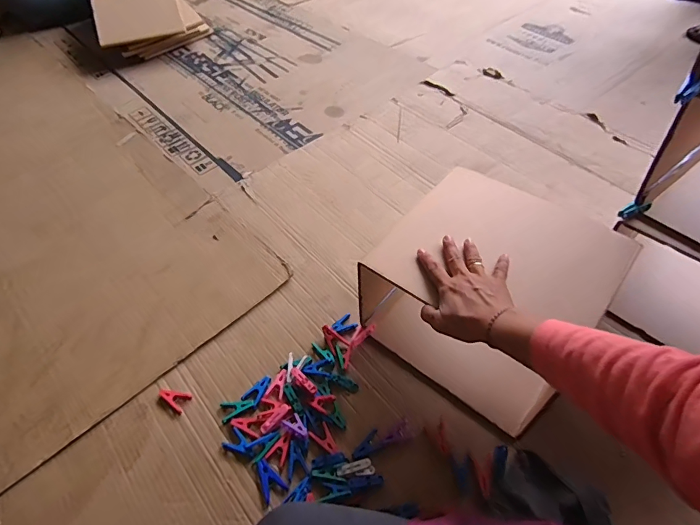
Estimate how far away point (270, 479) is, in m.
0.627
